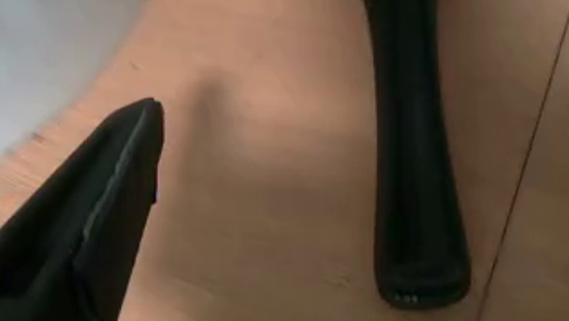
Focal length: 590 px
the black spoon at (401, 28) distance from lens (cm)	15.0
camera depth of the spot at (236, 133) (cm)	16.0
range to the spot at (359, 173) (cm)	15.2
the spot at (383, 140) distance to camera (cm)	14.6
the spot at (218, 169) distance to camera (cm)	15.7
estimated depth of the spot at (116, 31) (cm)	17.4
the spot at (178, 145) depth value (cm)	16.2
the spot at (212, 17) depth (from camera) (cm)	17.6
